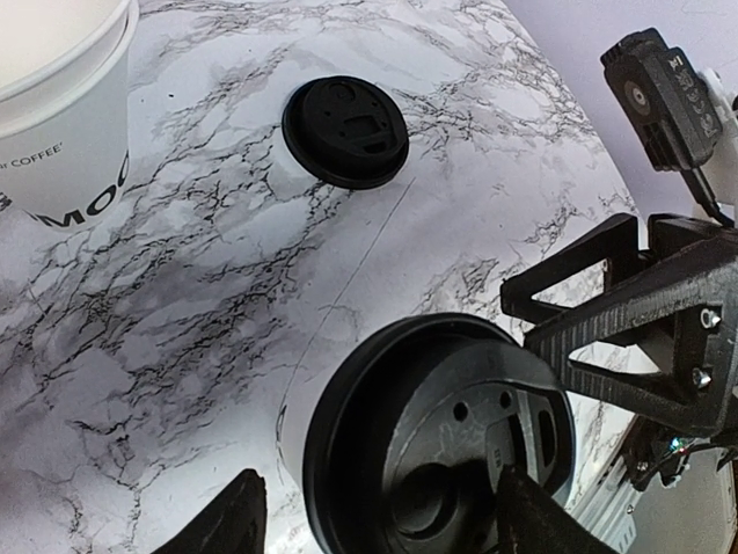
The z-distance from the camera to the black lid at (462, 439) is 8.8 cm.
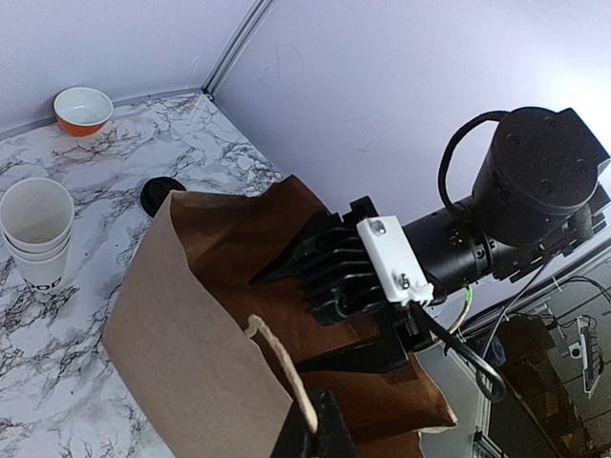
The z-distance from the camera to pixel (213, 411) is 20.7 cm.
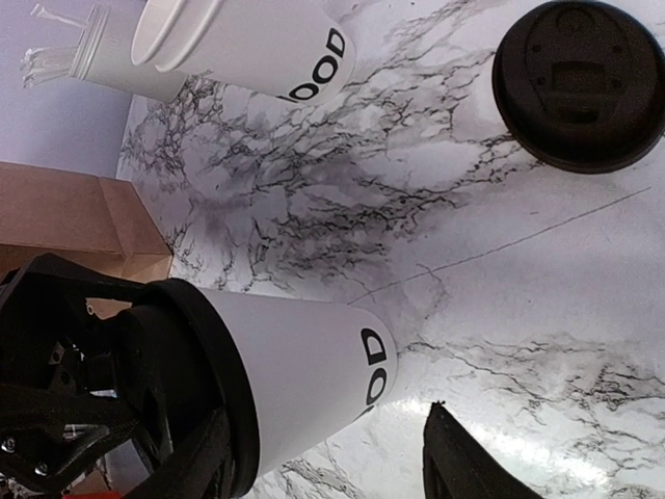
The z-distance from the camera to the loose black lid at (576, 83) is 11.2 cm.
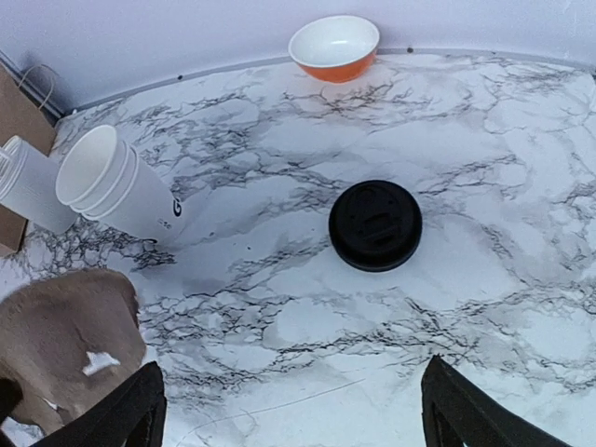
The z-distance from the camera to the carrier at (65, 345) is 11.6 cm.
